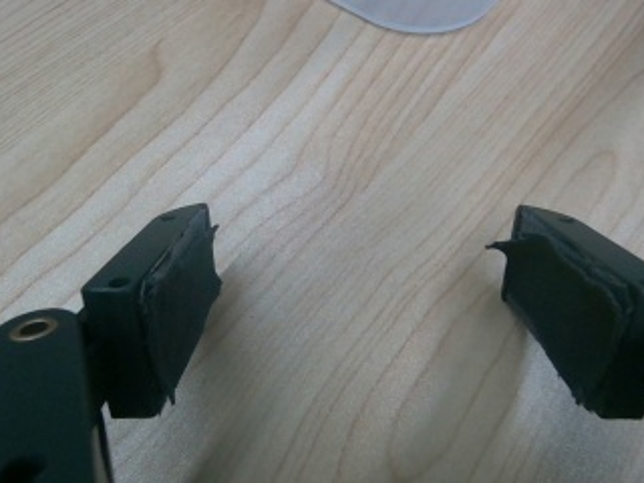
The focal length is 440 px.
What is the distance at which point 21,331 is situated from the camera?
0.211ft

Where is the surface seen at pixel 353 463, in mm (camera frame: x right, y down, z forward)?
(6, 45, 88)

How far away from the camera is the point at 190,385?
0.095m

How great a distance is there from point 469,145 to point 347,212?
0.041 m

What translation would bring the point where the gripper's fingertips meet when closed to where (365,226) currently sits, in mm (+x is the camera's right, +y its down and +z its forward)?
(0, -6, 0)

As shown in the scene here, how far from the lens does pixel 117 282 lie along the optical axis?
0.219 feet

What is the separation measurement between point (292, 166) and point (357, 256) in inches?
1.25

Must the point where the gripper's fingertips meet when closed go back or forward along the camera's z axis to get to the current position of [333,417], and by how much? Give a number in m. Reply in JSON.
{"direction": "back", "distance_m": 0.019}

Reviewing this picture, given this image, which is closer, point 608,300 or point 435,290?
point 608,300

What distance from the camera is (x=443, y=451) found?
3.51 inches

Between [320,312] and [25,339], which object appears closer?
[25,339]

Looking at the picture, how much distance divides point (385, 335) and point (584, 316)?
0.042 metres

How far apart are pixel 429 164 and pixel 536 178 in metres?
0.029

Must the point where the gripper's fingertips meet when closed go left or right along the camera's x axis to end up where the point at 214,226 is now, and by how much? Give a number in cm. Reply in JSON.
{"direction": "left", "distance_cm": 3.9}

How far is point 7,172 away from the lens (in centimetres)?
12.0

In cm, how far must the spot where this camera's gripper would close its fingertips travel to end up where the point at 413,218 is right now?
1.5

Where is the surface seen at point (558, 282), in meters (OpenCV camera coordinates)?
(0.042, 0.007, 0.077)

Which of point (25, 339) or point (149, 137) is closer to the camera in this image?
point (25, 339)

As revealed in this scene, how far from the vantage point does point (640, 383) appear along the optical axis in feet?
0.221

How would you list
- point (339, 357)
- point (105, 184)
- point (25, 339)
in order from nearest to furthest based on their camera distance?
point (25, 339) → point (339, 357) → point (105, 184)

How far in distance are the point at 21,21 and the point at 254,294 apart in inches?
5.01

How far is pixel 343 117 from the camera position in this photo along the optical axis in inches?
5.00

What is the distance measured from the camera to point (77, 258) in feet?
0.356

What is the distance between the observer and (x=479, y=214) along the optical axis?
0.113 metres

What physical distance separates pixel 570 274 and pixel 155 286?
0.224ft

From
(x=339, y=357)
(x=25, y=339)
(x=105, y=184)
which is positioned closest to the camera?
(x=25, y=339)

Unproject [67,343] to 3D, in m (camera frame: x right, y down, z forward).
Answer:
(-0.035, 0.014, 0.061)
